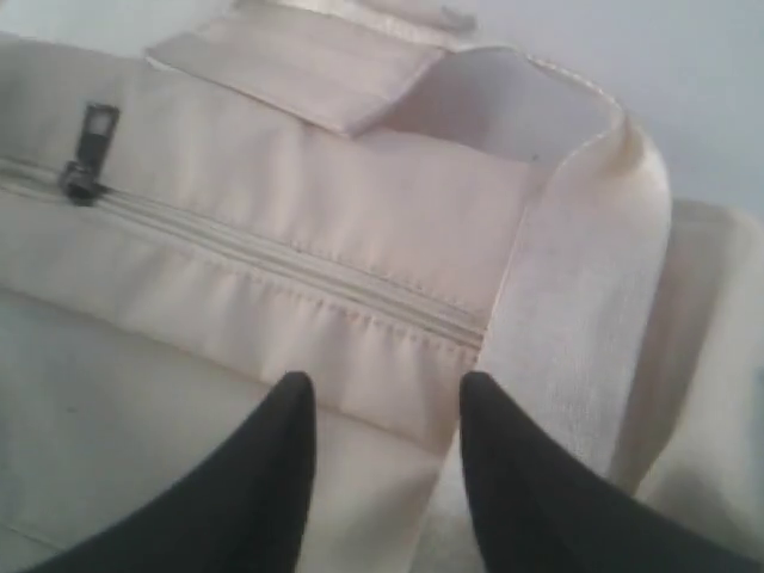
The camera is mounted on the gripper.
### Relative to the gripper's fingertips, what are the x, y and z of the zip slider? Camera axes x right, y down, z forward; units cm.
(-10.3, -6.0, 7.8)

